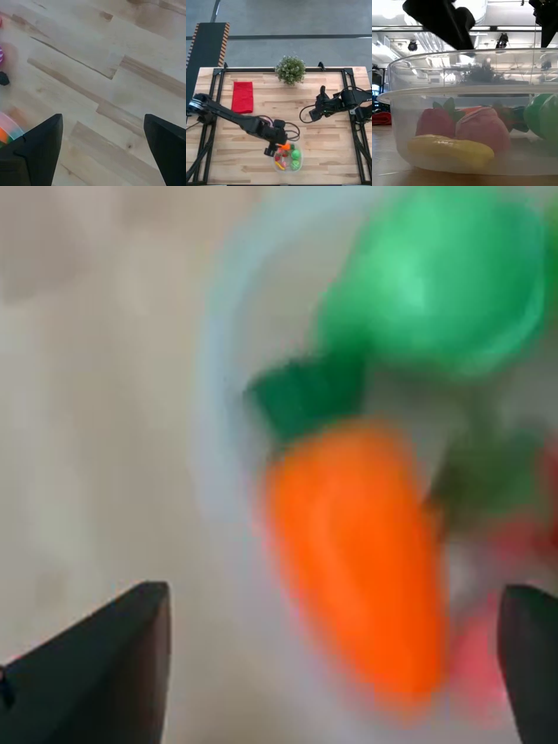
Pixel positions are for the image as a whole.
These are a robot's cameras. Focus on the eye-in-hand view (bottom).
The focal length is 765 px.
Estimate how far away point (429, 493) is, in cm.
19.0
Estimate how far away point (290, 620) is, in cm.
21.6
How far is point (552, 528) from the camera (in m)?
0.183
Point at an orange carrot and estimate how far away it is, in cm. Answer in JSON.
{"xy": [361, 561], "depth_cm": 17.6}
